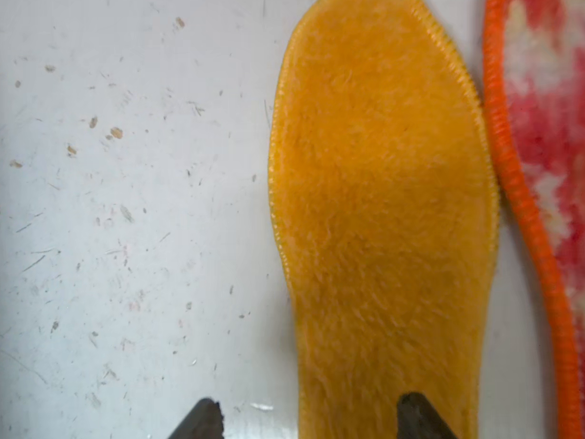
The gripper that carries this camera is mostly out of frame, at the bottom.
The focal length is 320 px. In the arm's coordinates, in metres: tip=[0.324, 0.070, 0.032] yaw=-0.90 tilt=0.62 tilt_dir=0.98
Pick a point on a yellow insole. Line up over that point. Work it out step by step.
Yellow insole: at (384, 186)
Spot straight below the gripper: (317, 396)
Gap right in the image ~ 0.024 m
Gap up in the image ~ 0.069 m
Image right, in the arm's axes = (cos(yaw), sin(yaw)) = (cos(-0.90), sin(-0.90)) = (0.622, -0.783)
Image up, in the arm's axes = (-sin(yaw), cos(yaw)) = (0.783, 0.622)
Move = gap right * image right + gap up * image up = 0.024 * (0.622, -0.783) + 0.069 * (0.783, 0.622) = (0.069, 0.024) m
Goal = tip + move = (0.324, 0.070) + (0.069, 0.024) = (0.393, 0.094) m
Length of the move = sqrt(0.069**2 + 0.024**2) = 0.073 m
Lined up before moving (within 0.02 m)? 0.073 >= 0.02, so no
